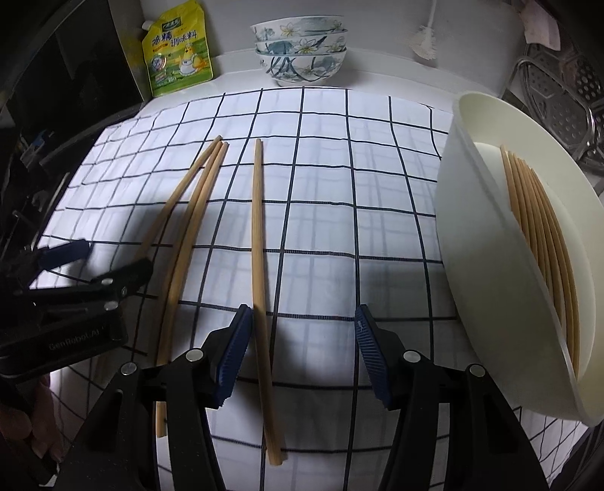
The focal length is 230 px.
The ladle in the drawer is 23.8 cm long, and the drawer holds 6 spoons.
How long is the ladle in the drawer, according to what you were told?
23.8 cm
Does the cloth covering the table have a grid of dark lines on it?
Yes, the cloth has a grid of dark lines on it.
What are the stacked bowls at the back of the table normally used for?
They are normally used for holding and serving food.
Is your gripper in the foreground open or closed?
It is open.
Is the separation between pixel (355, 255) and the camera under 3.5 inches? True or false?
False.
